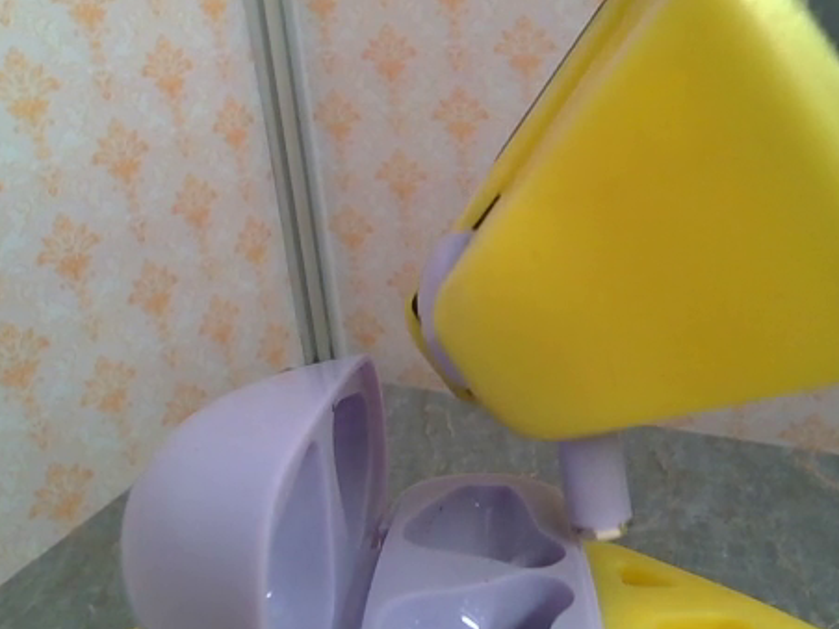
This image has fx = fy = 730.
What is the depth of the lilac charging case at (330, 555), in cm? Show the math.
Real size: about 3.9 cm
Edges: (123, 555), (583, 555)
Size in pixels = 583 - 123 = 460 px
Distance = focal length * real size / size in pixels = 730 * 3.9 / 460 = 6.2 cm
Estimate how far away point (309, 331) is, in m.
0.871
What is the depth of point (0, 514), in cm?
54.7
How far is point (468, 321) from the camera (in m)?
0.062
